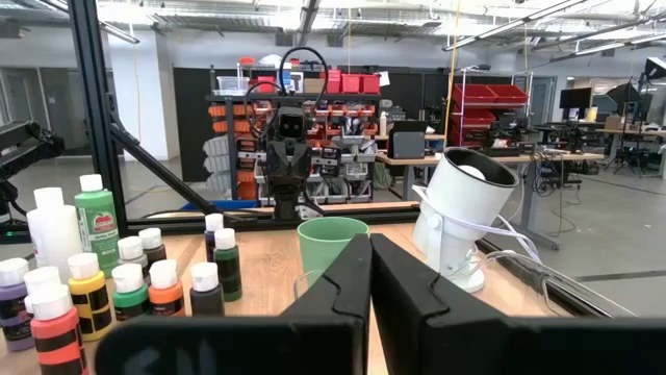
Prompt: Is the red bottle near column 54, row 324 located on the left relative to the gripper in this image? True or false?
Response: true

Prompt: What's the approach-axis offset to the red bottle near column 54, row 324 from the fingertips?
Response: roughly 0.145 metres

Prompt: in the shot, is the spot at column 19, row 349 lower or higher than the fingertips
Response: lower

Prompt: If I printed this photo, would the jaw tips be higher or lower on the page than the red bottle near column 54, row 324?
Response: higher

